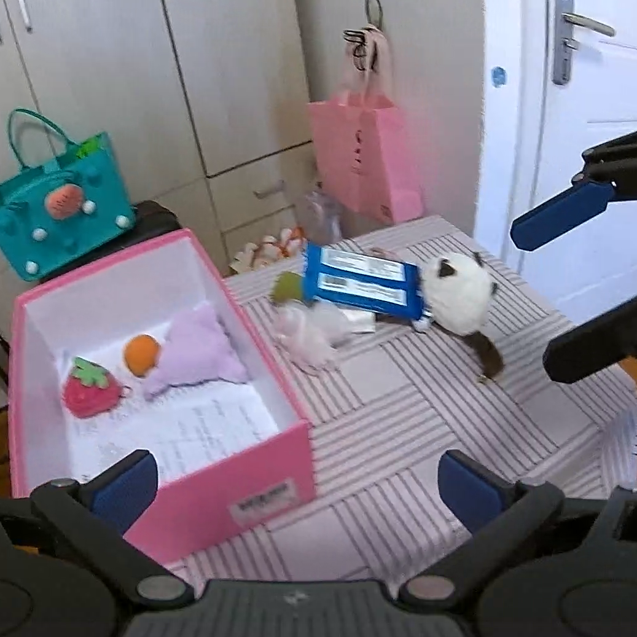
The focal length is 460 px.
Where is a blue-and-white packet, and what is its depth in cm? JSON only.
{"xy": [364, 282], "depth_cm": 47.4}
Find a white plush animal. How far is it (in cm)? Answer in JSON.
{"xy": [462, 298], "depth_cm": 43.4}
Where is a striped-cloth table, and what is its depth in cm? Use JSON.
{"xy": [410, 424], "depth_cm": 39.8}
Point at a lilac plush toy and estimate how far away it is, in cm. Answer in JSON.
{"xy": [198, 353], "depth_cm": 44.3}
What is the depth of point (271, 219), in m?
1.363
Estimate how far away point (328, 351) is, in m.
0.440
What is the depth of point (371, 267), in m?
0.491
